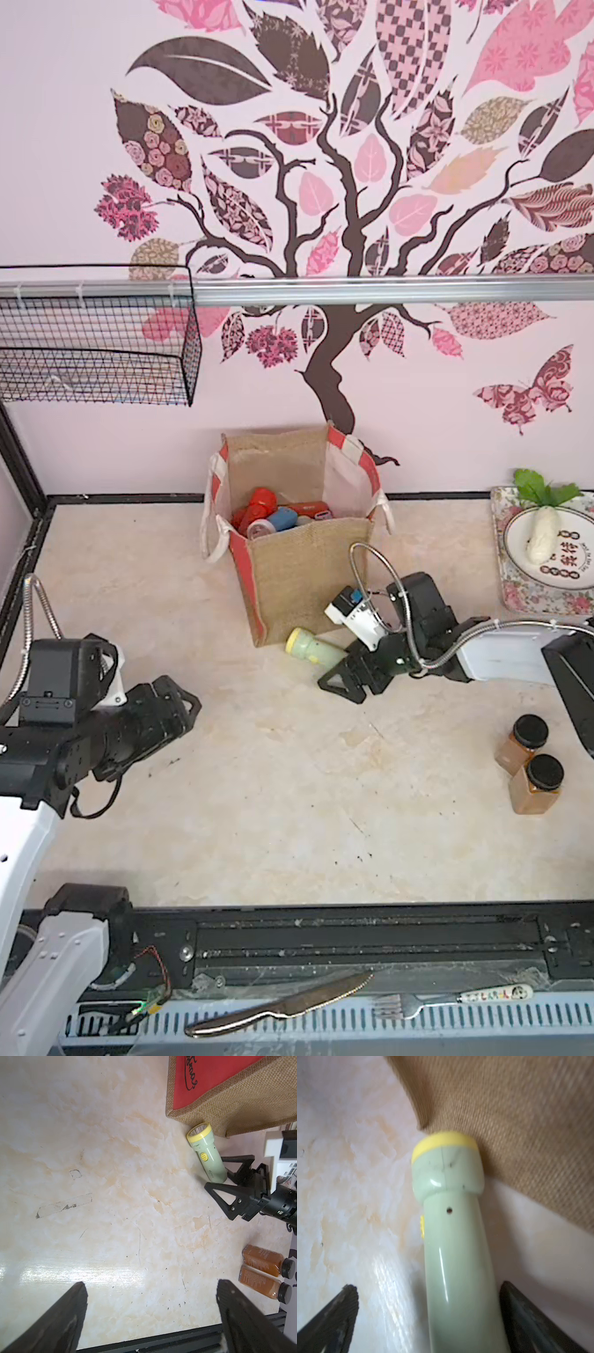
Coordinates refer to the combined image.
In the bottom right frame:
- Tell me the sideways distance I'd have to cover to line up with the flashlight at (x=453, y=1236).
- 1.2 centimeters to the right
